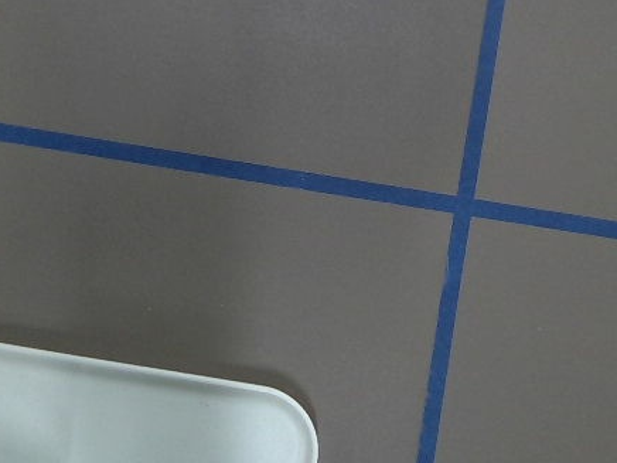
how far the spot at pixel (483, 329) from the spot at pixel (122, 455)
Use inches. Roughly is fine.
8 in
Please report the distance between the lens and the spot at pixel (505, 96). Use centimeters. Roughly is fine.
37 cm
